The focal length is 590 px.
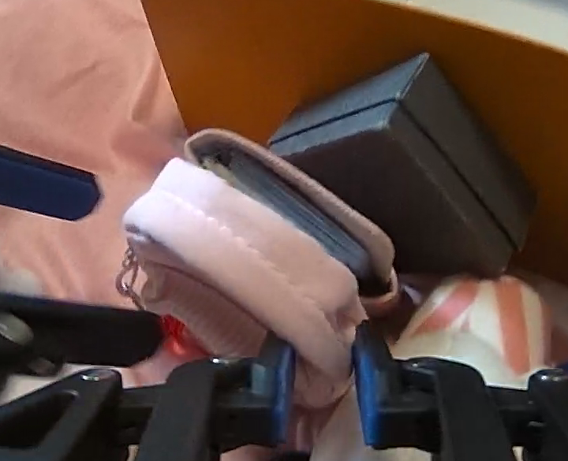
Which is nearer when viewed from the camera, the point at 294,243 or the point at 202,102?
the point at 294,243

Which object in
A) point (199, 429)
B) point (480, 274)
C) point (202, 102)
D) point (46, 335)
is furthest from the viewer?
point (202, 102)

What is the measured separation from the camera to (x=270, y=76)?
0.774 ft

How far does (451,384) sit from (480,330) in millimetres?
101

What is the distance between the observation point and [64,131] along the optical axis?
286 millimetres

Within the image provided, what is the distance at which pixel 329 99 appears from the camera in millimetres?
214

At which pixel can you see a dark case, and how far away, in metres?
(409, 167), 0.172 metres

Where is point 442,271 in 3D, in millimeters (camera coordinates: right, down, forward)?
(55, 15, 202)

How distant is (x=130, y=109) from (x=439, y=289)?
0.632 feet

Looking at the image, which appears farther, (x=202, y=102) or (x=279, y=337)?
(x=202, y=102)

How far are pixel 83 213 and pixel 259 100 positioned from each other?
0.327ft

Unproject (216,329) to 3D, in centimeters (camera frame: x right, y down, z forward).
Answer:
(-1.7, 2.4, 14.3)

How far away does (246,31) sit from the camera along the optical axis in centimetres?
22.2

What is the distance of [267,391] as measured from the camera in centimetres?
9.9

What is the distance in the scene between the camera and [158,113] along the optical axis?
1.013 ft

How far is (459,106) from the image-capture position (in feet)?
0.602

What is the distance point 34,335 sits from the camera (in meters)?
0.118

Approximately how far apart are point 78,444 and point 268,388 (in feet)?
0.122
